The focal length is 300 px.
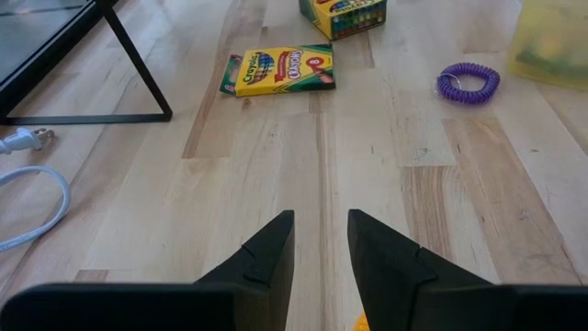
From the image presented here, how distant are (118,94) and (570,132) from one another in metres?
0.421

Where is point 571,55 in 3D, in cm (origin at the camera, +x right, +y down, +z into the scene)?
(21.3, -8.7, 22.8)

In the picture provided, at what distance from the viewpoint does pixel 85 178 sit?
253 mm

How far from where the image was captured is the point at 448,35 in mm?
321

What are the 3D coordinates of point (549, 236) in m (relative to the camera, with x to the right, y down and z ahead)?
(0.151, 0.041, 0.176)

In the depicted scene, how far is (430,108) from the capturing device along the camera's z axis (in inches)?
10.05

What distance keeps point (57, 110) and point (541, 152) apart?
45.6cm

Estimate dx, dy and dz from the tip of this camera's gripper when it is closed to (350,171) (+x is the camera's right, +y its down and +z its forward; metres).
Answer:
(0.030, -0.017, 0.114)

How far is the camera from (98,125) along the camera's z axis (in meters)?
0.297

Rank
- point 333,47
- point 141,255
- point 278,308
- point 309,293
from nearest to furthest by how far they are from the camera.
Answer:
point 278,308 < point 309,293 < point 141,255 < point 333,47

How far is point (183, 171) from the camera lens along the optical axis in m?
0.244

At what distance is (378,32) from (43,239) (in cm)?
37.3

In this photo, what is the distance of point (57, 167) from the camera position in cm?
26.6

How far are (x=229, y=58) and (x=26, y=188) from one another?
0.760 ft

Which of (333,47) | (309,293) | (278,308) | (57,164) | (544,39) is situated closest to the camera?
(278,308)

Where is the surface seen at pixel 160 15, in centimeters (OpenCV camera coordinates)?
(-20.8, -23.3, 44.9)

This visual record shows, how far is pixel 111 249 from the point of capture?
206 millimetres

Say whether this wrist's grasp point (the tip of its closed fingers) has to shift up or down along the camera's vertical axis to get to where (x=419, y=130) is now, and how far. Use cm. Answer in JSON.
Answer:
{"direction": "up", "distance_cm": 5.0}

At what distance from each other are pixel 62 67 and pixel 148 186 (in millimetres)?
275

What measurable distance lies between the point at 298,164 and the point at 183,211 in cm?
9.3

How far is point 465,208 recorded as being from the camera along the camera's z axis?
19.4 cm

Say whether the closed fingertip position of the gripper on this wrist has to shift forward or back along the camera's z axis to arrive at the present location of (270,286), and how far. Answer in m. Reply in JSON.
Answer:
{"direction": "back", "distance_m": 0.052}

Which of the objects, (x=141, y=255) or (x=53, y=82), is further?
(x=53, y=82)

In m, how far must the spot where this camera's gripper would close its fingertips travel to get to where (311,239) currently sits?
0.088

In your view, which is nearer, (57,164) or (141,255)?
(141,255)

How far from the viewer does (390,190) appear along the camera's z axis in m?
0.209
